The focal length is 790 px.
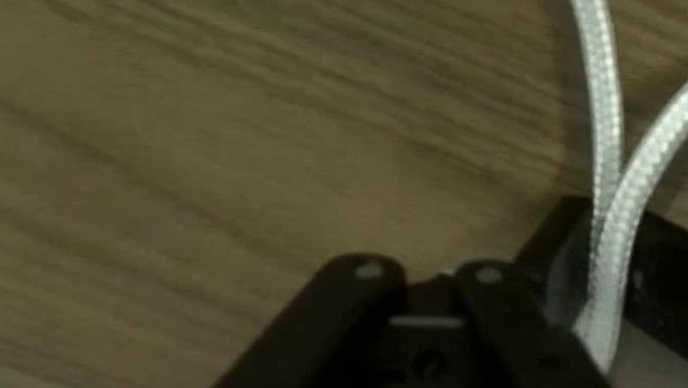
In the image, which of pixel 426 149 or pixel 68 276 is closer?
pixel 426 149

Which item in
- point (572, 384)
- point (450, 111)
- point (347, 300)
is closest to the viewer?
point (572, 384)

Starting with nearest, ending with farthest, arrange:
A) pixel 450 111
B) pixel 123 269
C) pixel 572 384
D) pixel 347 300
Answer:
1. pixel 572 384
2. pixel 347 300
3. pixel 450 111
4. pixel 123 269

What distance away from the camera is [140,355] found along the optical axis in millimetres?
196

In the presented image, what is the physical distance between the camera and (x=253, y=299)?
0.184 meters

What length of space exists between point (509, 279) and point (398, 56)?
0.054 meters

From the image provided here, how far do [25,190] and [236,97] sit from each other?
0.177 ft

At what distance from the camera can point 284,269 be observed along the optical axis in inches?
7.04

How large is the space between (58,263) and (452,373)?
10.7cm

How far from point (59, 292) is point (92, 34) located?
6.3 cm

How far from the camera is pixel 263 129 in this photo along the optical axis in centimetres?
16.6

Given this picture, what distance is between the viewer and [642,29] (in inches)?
5.57

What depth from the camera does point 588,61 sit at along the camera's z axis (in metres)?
0.142

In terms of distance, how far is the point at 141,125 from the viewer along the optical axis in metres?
0.171

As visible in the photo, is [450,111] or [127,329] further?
[127,329]

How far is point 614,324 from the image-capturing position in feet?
0.337

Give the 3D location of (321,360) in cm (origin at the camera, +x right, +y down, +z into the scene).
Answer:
(-0.3, 2.2, 10.7)

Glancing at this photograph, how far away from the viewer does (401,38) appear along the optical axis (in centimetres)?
15.2

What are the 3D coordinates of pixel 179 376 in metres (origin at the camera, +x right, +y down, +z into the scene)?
(-0.038, 0.042, 0.196)

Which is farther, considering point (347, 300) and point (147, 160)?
point (147, 160)

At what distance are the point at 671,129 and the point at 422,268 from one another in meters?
0.061

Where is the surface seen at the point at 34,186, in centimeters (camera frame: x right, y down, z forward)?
(-6.6, -0.2, 18.2)

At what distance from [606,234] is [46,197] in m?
0.120
